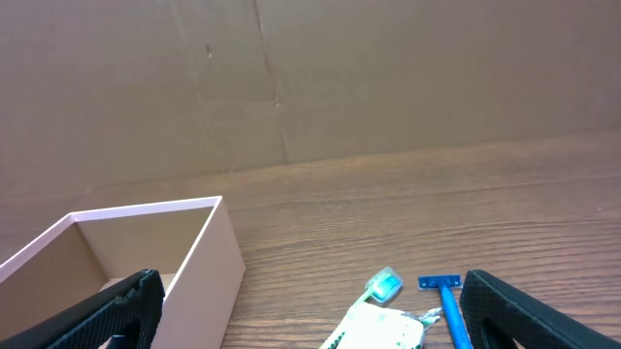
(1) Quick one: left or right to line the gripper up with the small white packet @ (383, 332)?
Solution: right
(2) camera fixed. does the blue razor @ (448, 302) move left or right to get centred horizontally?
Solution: left
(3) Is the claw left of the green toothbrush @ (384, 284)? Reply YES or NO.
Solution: YES
